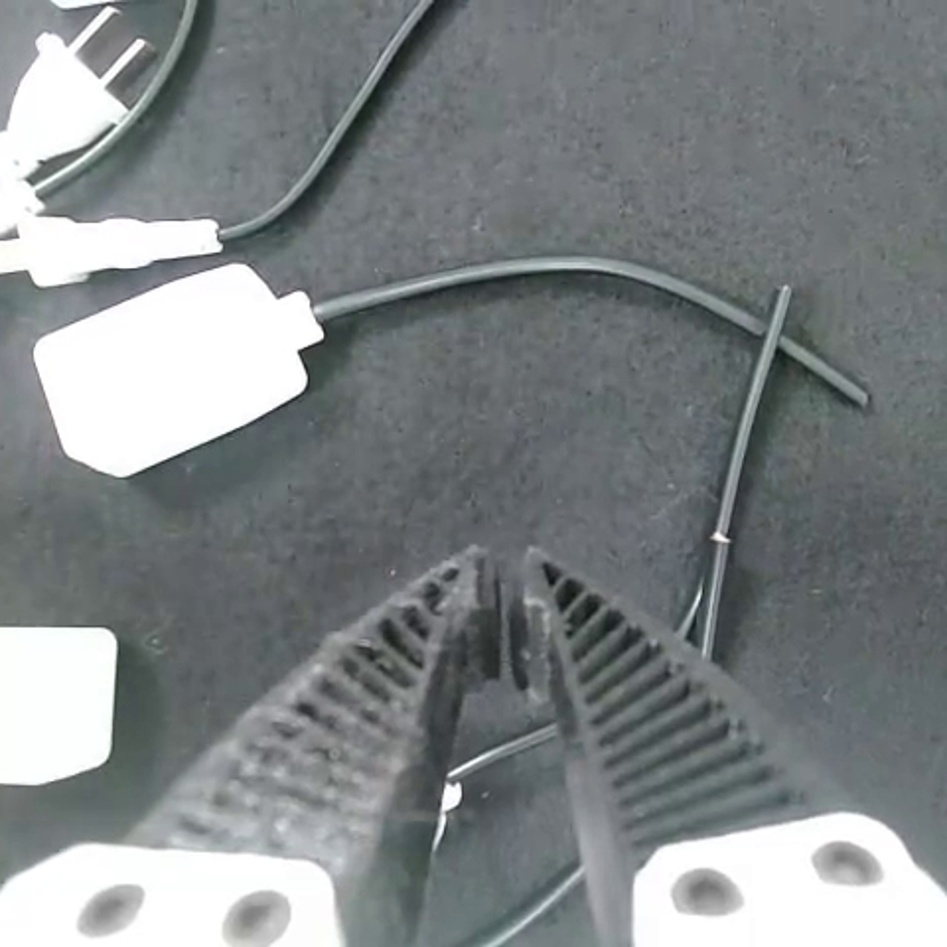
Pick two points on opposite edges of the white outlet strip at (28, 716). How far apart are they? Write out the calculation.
True size ≈ 3.1 cm
Edge pixels: (28, 628), (28, 784)
Apparent size = 784 − 628 = 156 px
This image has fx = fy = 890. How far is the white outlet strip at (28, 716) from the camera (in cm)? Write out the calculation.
Depth = focal length × true size / apparent size = 890 × 3.1 / 156 = 17.7 cm
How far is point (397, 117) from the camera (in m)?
0.209
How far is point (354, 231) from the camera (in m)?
0.206
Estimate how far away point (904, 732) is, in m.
0.179
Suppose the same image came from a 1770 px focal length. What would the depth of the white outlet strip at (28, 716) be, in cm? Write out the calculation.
Depth = focal length × true size / apparent size = 1770 × 3.1 / 156 = 35.2 cm
